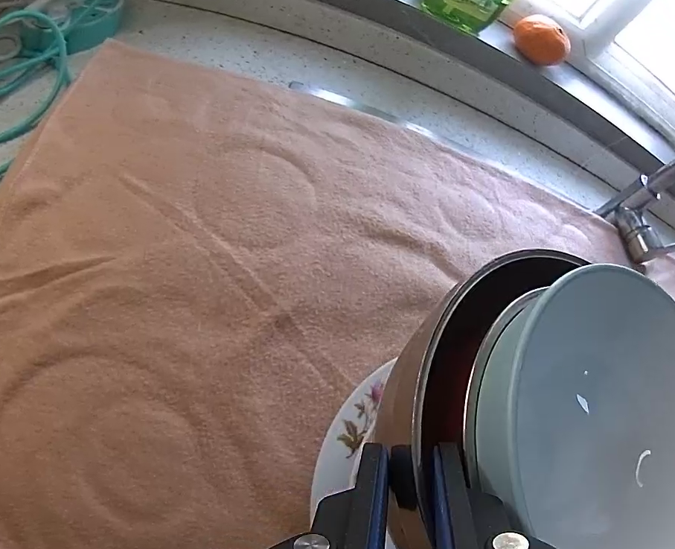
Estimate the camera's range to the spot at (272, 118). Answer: approximately 13.9 inches
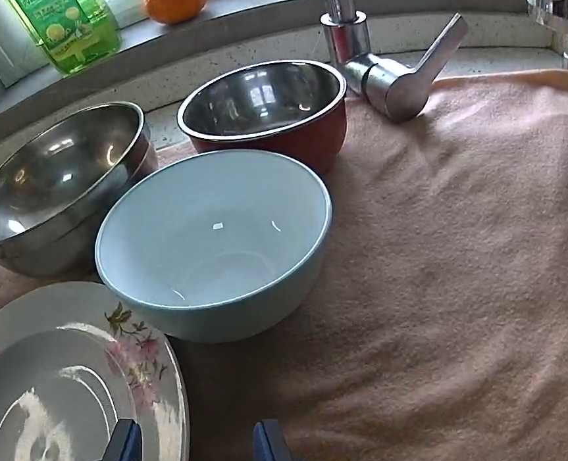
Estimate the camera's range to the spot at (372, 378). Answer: approximately 7.0 inches
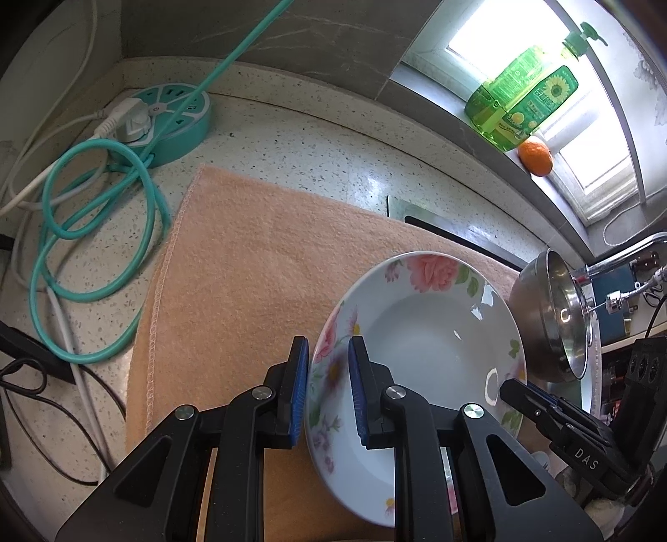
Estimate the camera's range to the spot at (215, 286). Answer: approximately 5.3 inches
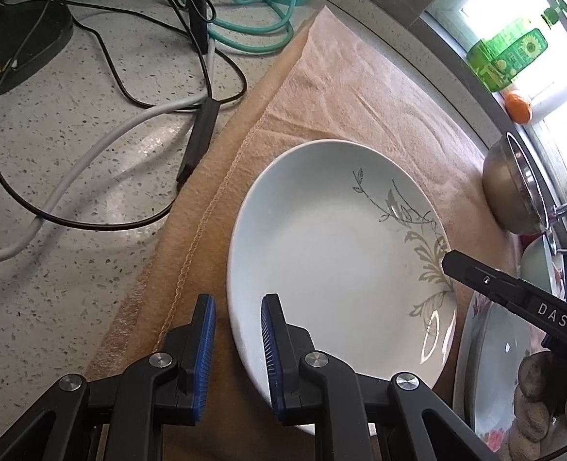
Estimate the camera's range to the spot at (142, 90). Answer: approximately 7.7 inches
